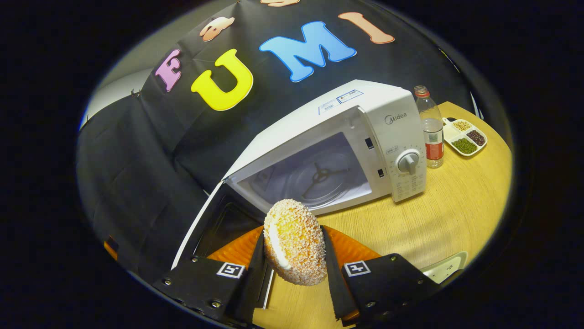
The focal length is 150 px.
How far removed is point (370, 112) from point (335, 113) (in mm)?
60

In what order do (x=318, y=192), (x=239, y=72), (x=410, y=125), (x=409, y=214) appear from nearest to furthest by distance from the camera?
1. (x=410, y=125)
2. (x=409, y=214)
3. (x=318, y=192)
4. (x=239, y=72)

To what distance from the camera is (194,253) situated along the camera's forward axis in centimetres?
16.6

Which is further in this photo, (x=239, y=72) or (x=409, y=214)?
(x=239, y=72)

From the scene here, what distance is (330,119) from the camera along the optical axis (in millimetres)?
197

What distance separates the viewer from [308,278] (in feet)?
0.275

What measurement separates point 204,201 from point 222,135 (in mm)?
491

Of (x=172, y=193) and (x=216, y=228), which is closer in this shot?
(x=216, y=228)

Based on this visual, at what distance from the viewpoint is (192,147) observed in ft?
2.299

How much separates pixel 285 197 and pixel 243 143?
0.462 m

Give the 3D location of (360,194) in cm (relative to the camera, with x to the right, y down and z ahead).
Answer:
(14.9, 6.7, 29.2)

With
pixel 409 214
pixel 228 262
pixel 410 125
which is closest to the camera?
pixel 228 262

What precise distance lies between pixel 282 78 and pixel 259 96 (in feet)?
0.455

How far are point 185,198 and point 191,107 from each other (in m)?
0.649

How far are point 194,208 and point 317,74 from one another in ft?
3.654

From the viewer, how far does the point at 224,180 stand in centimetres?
32.2

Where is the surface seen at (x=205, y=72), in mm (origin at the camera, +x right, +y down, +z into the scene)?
(-437, -535, 475)

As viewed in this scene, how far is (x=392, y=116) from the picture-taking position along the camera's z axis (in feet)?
0.484

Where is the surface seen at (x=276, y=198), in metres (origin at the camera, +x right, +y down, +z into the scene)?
(-0.043, 0.094, 0.377)

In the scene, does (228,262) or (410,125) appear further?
(410,125)

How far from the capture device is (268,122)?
0.638 meters

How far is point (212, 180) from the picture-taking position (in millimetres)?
795

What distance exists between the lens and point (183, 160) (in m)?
0.716
